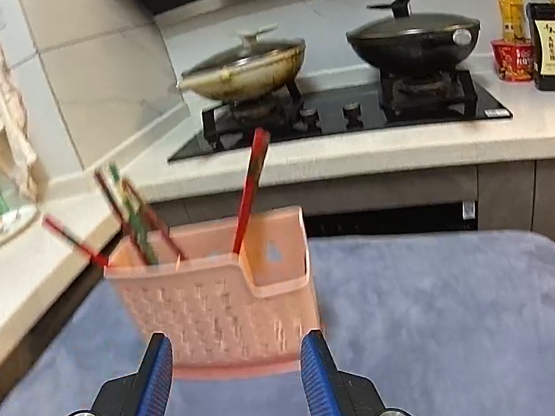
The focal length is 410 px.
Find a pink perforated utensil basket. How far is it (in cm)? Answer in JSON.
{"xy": [231, 314], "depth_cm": 37.0}
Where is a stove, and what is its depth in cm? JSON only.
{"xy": [392, 103], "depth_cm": 83.8}
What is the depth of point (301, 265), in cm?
37.6
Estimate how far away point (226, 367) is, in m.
0.41
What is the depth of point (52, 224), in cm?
33.9
